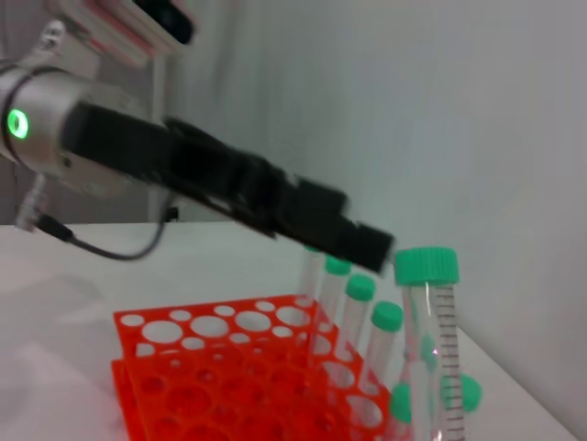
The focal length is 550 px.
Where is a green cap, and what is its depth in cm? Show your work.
Pixel: (388, 314)
Edge pixels: (387, 301), (387, 331)
Apparent size = 331 - 301 = 30 px
Actual size: about 1.9 cm
Depth = focal length * actual size / apparent size = 550 * 1.9 / 30 = 34.8 cm
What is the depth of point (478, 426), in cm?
44.8
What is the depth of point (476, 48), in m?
0.559
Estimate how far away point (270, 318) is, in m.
0.435
